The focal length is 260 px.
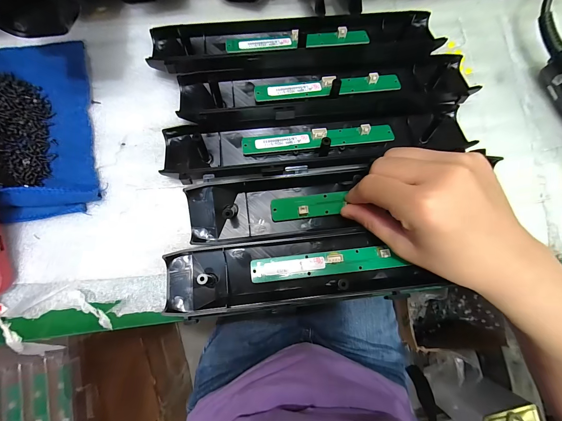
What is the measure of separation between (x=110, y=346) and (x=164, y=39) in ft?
1.998

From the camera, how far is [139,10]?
26.1cm

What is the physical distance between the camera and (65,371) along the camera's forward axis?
41.1cm

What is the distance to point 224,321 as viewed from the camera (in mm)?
424

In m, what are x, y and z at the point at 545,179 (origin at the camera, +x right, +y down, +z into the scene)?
(0.254, -0.030, 0.251)

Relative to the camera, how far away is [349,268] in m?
0.221

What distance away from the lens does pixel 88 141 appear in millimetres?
234

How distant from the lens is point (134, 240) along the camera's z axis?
0.728 feet

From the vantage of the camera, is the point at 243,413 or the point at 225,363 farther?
the point at 225,363

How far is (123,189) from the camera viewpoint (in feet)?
0.753

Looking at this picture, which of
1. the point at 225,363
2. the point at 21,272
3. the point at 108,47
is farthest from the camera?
the point at 225,363

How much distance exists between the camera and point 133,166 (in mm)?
234

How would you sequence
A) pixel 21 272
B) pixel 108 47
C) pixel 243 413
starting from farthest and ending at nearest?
pixel 243 413 → pixel 108 47 → pixel 21 272

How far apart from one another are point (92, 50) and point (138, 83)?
0.057 meters

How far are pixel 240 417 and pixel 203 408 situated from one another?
0.297ft

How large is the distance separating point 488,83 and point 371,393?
14.87 inches

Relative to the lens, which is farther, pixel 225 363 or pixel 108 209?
pixel 225 363

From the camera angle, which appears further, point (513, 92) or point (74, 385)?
point (74, 385)

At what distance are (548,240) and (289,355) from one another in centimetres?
31.8

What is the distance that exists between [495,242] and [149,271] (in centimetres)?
24.7

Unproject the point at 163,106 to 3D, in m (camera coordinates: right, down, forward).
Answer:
(-0.111, -0.098, 0.246)

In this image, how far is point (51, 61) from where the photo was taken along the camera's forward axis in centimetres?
23.9

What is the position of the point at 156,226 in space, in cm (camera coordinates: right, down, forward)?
(-10.7, 1.4, 22.5)
